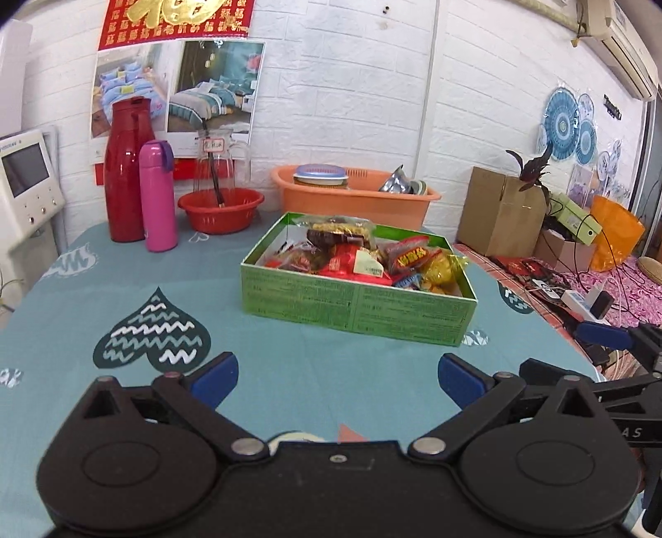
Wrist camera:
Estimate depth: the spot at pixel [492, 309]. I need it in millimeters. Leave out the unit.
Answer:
443
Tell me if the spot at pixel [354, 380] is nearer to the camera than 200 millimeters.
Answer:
no
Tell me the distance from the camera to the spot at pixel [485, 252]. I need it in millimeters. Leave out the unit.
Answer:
831
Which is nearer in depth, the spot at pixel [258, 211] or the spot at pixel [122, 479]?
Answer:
spot at pixel [122, 479]
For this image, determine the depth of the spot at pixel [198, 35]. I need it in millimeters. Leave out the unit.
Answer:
443
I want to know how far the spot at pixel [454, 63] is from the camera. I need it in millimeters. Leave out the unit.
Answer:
647
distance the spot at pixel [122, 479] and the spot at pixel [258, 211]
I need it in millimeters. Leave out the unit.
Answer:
719
